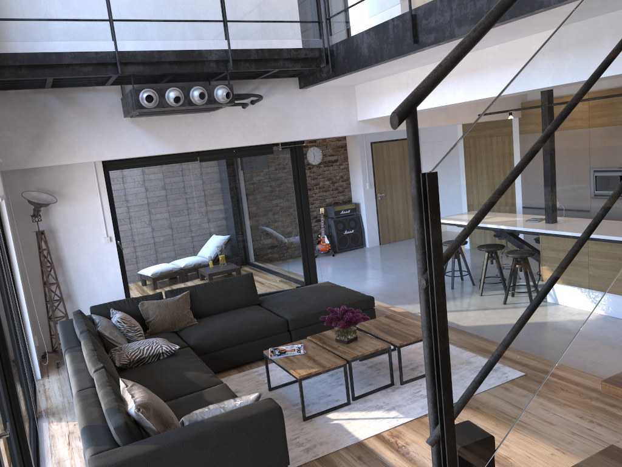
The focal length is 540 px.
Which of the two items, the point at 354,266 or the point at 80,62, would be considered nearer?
the point at 80,62

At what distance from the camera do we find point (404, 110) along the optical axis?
3.56 feet

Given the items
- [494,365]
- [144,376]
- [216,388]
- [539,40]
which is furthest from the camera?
[539,40]

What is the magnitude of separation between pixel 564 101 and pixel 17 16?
475 cm

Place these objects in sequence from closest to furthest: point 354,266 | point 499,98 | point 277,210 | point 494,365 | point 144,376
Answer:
point 499,98
point 494,365
point 144,376
point 277,210
point 354,266

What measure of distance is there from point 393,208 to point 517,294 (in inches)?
400

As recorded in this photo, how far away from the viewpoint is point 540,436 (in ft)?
11.1

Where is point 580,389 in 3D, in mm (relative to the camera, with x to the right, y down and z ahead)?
(1965, 1076, 3929)

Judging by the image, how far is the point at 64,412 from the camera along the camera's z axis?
4496mm

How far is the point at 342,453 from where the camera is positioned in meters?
3.45

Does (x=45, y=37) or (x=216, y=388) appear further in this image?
(x=45, y=37)

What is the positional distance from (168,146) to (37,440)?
10.5 feet

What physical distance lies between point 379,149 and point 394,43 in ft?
20.2

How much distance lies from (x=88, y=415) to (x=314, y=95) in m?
4.79

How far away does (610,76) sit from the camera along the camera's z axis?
1.32 metres

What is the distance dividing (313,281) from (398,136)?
4882mm

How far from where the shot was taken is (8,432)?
2.02 m

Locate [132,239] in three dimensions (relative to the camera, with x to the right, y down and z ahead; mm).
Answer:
(-2333, -25, 7050)

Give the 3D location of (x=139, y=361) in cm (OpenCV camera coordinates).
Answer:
(-138, 96, 432)

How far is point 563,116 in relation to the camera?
4.13ft

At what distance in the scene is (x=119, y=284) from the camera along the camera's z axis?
6.24 metres

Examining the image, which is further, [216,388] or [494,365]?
[216,388]

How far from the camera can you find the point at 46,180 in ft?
19.0
